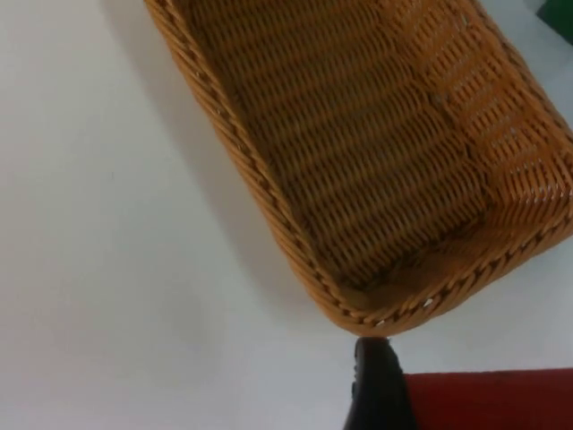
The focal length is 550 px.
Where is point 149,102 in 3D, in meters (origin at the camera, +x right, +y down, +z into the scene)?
(-0.093, -0.081, 0.365)

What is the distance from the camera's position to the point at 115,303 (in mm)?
322

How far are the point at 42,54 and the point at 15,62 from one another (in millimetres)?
17

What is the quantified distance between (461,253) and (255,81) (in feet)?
0.576

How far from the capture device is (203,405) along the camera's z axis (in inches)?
12.34

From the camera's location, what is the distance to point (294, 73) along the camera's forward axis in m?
0.380

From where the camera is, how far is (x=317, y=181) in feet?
1.170

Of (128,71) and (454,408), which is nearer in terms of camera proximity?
(454,408)

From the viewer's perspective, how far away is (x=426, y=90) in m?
0.394

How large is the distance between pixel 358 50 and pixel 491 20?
3.52 inches

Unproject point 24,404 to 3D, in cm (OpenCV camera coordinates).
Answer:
(-14.2, 9.7, 29.7)

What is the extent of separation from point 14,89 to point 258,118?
15.4cm

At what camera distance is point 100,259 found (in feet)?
1.076

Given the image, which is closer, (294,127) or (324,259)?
(324,259)

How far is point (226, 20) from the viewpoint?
38.2 centimetres

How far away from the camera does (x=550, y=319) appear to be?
0.371 metres

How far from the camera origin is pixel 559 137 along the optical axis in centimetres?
33.4

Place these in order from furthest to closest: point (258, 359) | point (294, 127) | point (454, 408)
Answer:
point (294, 127) → point (258, 359) → point (454, 408)

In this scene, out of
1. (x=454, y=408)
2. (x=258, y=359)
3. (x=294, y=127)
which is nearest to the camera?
(x=454, y=408)

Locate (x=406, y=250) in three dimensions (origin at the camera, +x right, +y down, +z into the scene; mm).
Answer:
(75, 17, 354)

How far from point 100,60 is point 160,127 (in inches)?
2.41

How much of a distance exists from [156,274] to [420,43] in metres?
0.240

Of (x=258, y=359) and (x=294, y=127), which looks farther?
(x=294, y=127)
